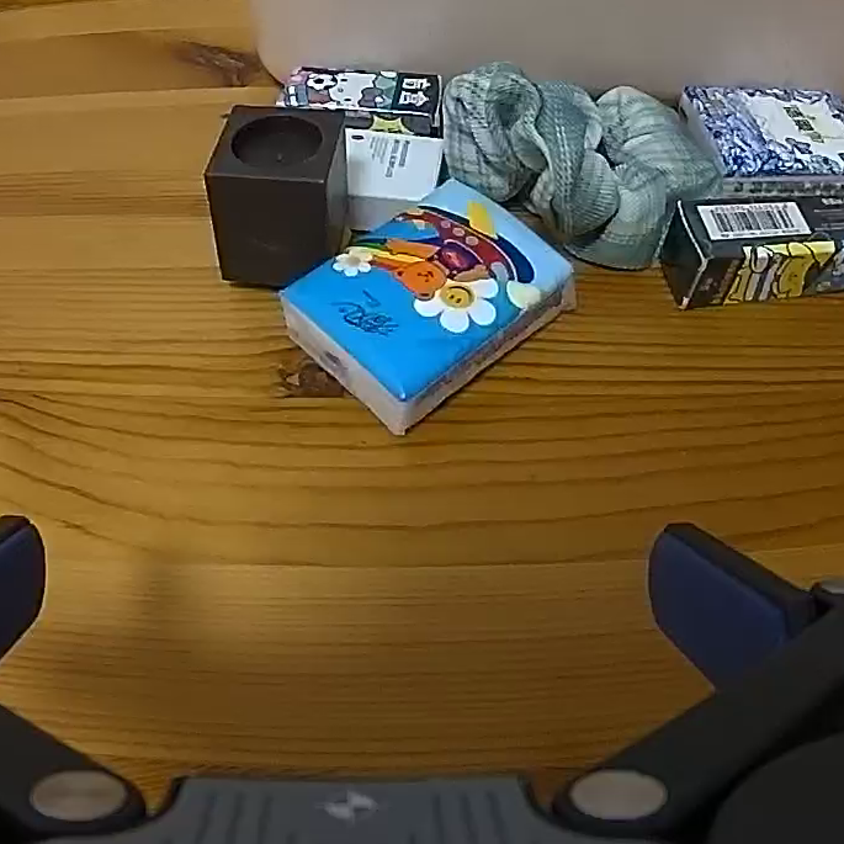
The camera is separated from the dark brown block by 23 cm.
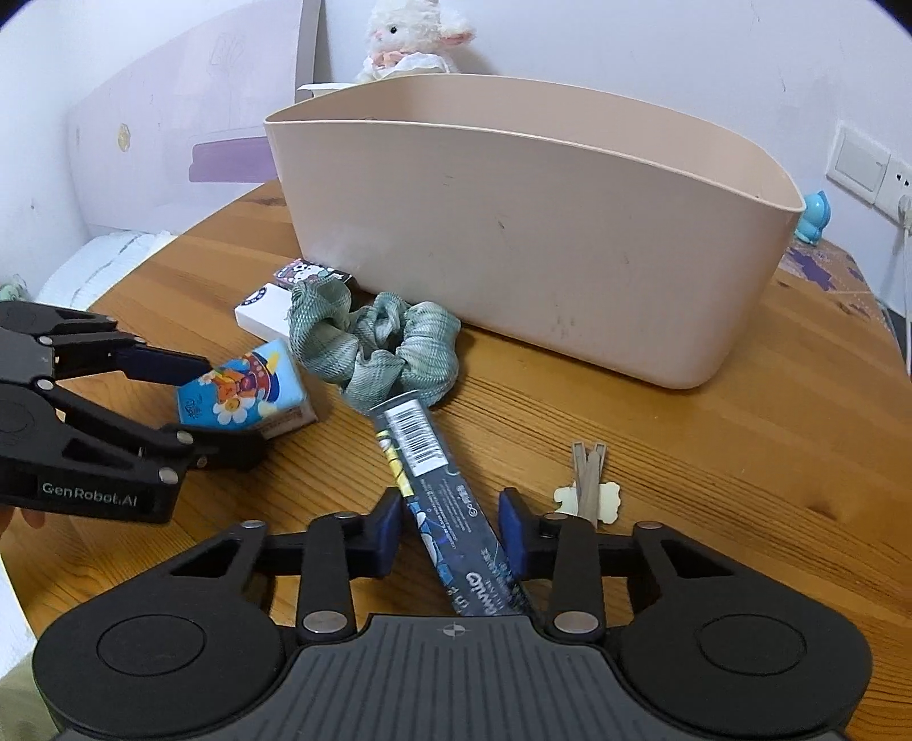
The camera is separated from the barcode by 15 cm.
